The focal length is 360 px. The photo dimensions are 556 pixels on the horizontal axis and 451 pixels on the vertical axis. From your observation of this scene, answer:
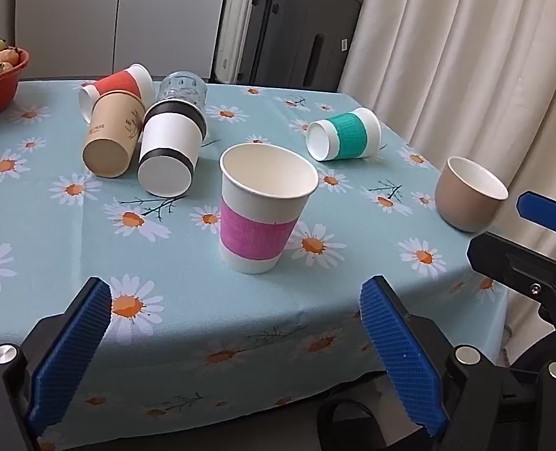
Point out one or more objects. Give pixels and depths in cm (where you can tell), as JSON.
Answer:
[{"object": "glass", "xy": [182, 89]}, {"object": "daisy-print table", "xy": [15, 263], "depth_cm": 23.5}, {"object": "pink-banded paper cup", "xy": [262, 208], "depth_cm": 25.0}, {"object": "red cup", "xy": [117, 83]}, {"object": "green-banded cup", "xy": [343, 134], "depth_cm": 46.3}, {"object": "kraft cup", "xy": [113, 137], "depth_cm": 32.2}]

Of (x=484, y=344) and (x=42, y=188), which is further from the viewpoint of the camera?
(x=484, y=344)

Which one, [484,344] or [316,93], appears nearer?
[484,344]

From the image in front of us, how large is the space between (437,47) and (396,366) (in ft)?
4.03

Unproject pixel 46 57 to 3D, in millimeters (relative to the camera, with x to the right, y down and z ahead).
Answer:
(-1081, -776, 1292)

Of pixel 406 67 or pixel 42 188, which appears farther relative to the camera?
pixel 406 67

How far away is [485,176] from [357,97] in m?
1.04

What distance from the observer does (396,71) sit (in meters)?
1.17

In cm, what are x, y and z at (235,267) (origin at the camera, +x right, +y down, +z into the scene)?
(-3.5, 3.5, 30.0)

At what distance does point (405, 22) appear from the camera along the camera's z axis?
1073 mm

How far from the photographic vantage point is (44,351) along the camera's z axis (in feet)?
0.22

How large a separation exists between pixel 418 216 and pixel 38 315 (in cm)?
42.9

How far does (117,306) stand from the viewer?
0.794 ft

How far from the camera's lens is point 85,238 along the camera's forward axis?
28.0 centimetres

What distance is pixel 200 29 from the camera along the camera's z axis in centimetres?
152.6

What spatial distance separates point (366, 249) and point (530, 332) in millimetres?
827

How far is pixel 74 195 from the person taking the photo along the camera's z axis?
31.5cm

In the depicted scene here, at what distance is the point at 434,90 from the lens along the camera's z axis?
1.05 metres
